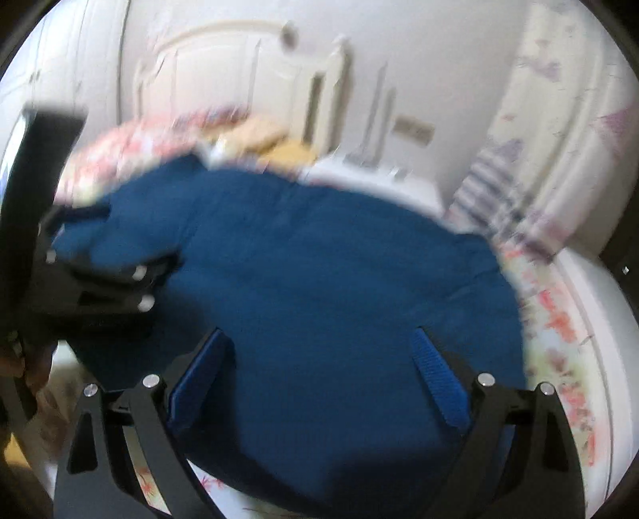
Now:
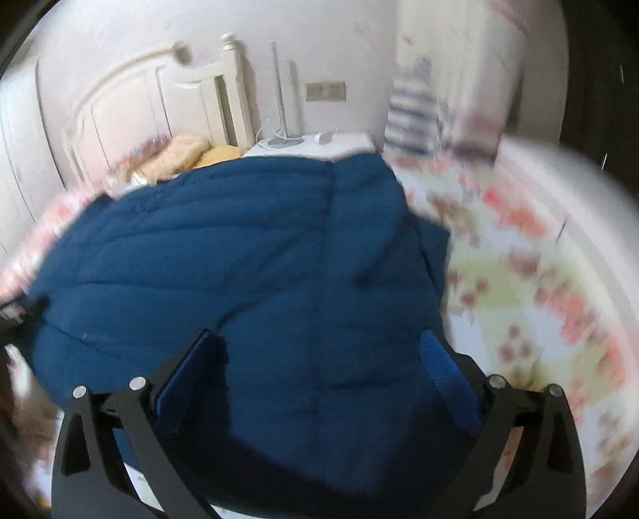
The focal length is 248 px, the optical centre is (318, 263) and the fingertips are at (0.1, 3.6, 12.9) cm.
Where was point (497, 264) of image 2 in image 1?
[542, 357]
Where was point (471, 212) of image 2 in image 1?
[532, 309]
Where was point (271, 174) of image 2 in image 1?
[412, 230]
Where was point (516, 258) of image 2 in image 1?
[553, 356]
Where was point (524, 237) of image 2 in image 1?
[560, 339]
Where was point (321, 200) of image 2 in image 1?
[460, 277]
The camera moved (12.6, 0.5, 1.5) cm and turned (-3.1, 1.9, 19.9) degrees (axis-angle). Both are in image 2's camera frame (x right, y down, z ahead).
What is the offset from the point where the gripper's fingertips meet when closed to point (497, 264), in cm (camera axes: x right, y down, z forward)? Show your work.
Same point in image 1: (542, 357)
Lens distortion: too large to triangulate
Estimated depth: about 19.4 cm
Right of the camera: about 17.4 cm
Down from the camera: about 0.1 cm
From the fingertips = (right, down, depth) - fingertips = (17.4, 0.1, 19.4) - (0.1, 3.6, 12.9) = (17.3, -3.5, 6.5) cm
Between the fingers? no
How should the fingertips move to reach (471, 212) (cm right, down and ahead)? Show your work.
Same point in image 1: (532, 309)
Lens distortion: too large to triangulate
Estimated depth: about 25.6 cm
Right of the camera: about 18.7 cm
Down from the camera: about -6.2 cm
From the fingertips = (right, down, depth) - fingertips = (18.7, -6.2, 25.6) - (0.1, 3.6, 12.9) = (18.6, -9.8, 12.7) cm
Between the fingers? no
